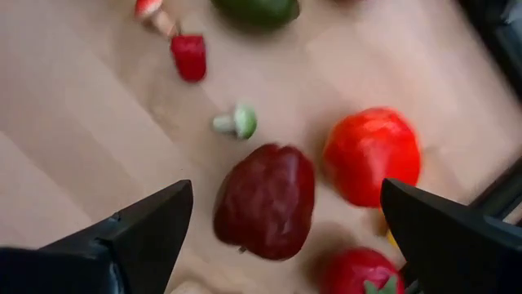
If a horizontal line swept down the image from its top edge, which would it touch first, the red tomato at pixel [371, 155] or the dark red fruit at pixel [265, 200]? Return JSON.
Answer: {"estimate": "the red tomato"}
If I put my fingers on the left side of the red tomato at pixel [371, 155], from the camera's view, are they between the red tomato at pixel [371, 155] and the dark red fruit at pixel [265, 200]? Return JSON.
Answer: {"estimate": "yes"}
If the red tomato at pixel [371, 155] slid sideways at a constant speed, which way, left or right, would get it out of the photo sooner? Return JSON.
Answer: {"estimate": "right"}
